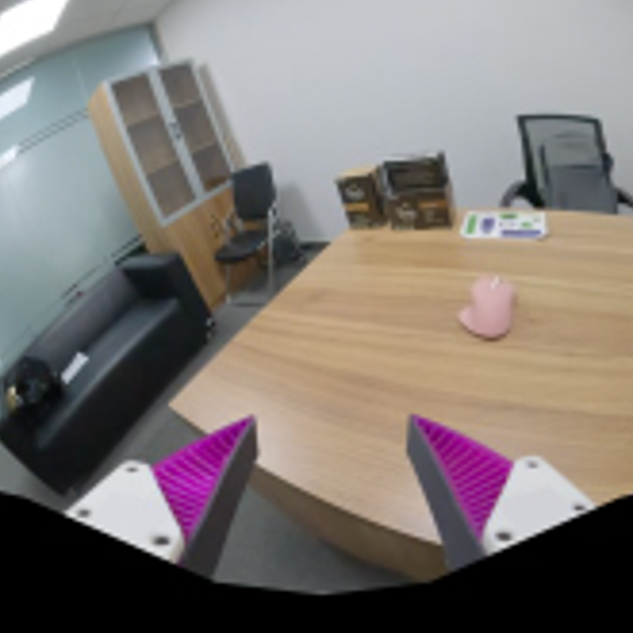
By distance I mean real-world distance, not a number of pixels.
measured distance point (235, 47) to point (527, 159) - 219 cm.
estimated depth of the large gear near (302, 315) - No large gear in this image.
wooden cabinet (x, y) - (170, 140)
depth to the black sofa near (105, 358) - 167 cm.
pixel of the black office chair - (573, 163)
